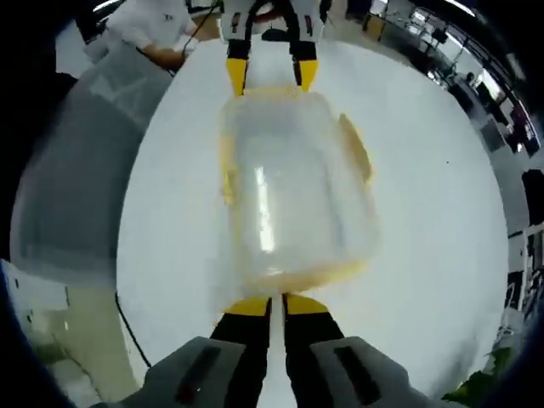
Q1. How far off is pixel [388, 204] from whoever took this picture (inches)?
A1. Approximately 7.4 inches.

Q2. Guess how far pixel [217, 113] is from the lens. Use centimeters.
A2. Roughly 26.0 centimeters from the viewpoint.

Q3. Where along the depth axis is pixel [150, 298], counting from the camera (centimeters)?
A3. Depth: 18.2 centimeters.

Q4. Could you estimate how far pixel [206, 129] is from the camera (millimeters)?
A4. Roughly 250 millimeters.

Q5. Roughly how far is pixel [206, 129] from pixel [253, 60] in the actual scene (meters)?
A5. Somewhere around 0.237 meters.

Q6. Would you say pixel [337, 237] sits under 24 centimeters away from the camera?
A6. Yes

